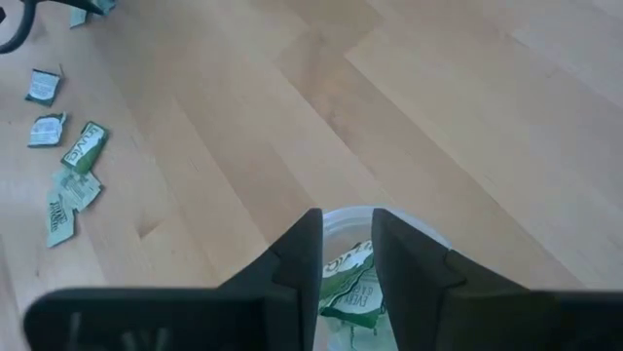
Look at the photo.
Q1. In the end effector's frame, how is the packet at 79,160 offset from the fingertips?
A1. Left by 24.3 cm, down by 4.1 cm and forward by 20.4 cm.

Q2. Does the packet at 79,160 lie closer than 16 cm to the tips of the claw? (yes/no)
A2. No.

